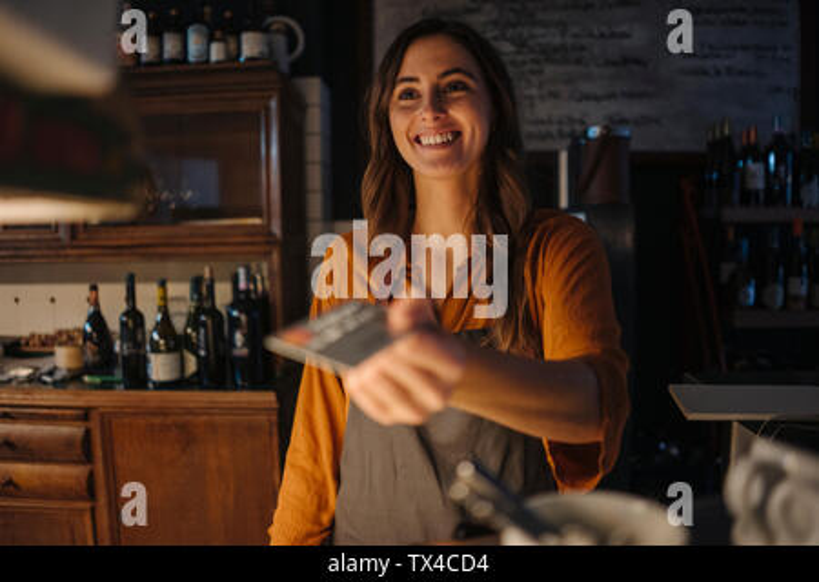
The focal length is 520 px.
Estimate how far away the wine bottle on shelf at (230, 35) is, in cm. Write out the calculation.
Opposite edges: (229, 9), (230, 60)
Physical size: about 19.2 cm
Apparent size = sqrt((230 - 229)^2 + (60 - 9)^2) = 51 px
Distance from the camera = focal length * physical size / apparent size = 520 * 19.2 / 51 = 195.8 cm
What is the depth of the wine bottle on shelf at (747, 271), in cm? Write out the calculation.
Opposite edges: (745, 235), (745, 307)
Physical size: about 30.2 cm
Apparent size = 307 - 235 = 72 px
Distance from the camera = focal length * physical size / apparent size = 520 * 30.2 / 72 = 218.1 cm
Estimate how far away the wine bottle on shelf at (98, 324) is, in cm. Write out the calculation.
Opposite edges: (93, 283), (101, 375)
Physical size: about 35.4 cm
Apparent size = sqrt((101 - 93)^2 + (375 - 283)^2) = 92 px
Distance from the camera = focal length * physical size / apparent size = 520 * 35.4 / 92 = 200.1 cm
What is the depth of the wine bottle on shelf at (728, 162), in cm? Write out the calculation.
Opposite edges: (728, 121), (731, 204)
Physical size: about 34.8 cm
Apparent size = sqrt((731 - 728)^2 + (204 - 121)^2) = 83 px
Distance from the camera = focal length * physical size / apparent size = 520 * 34.8 / 83 = 218.0 cm
